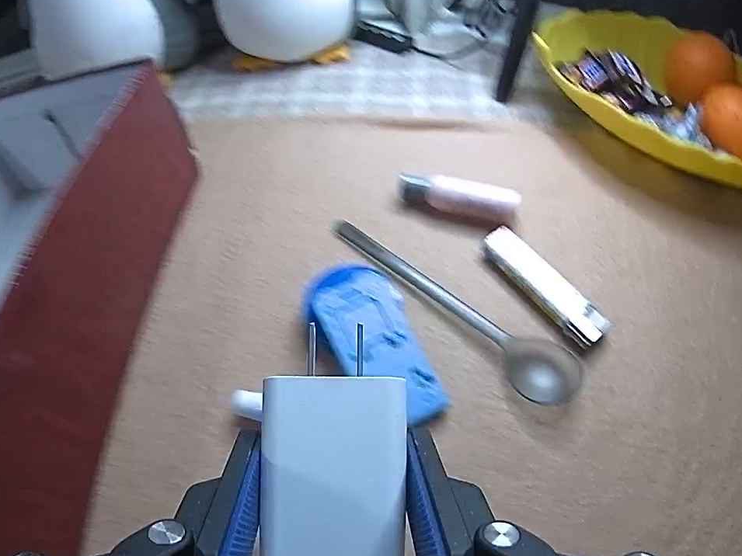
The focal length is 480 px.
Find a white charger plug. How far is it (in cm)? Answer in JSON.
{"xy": [332, 471], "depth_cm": 10.7}
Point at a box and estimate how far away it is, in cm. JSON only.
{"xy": [74, 324], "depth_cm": 20.1}
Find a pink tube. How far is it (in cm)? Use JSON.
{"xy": [461, 193], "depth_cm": 26.6}
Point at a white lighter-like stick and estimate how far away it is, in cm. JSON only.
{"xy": [545, 283], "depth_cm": 24.0}
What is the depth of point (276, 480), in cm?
10.7
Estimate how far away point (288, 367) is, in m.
0.24
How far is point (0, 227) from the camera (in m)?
0.33
